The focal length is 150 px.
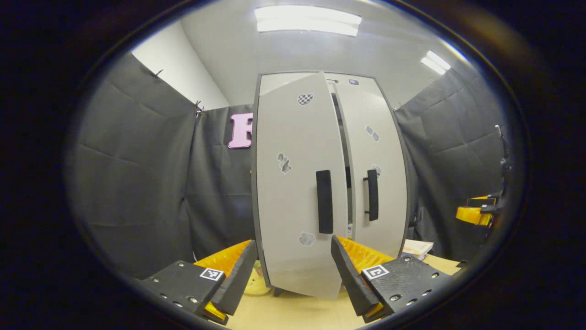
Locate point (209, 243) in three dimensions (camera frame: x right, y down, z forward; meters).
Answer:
(-0.174, 0.182, 0.233)

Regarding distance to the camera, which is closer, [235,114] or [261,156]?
[261,156]

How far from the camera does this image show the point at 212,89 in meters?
0.384

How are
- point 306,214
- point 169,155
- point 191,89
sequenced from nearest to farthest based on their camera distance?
point 306,214, point 169,155, point 191,89

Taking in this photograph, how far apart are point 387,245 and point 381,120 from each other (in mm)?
153

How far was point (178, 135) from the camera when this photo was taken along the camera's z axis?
0.707ft

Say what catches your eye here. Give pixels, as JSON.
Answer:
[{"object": "shoe cabinet", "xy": [329, 183]}]

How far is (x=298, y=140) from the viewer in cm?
12.5

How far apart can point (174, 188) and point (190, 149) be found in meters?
0.098

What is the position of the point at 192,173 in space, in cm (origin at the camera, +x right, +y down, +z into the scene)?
(-20.1, 1.5, 24.5)

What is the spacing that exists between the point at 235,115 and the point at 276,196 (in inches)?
9.54

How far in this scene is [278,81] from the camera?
14.2 cm

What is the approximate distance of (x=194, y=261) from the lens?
0.201 meters

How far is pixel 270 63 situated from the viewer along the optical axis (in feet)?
1.203

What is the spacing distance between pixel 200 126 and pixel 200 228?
243mm

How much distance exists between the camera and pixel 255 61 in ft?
1.130

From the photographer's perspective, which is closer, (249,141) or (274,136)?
(274,136)

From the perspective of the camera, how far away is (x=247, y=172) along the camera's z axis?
0.876ft
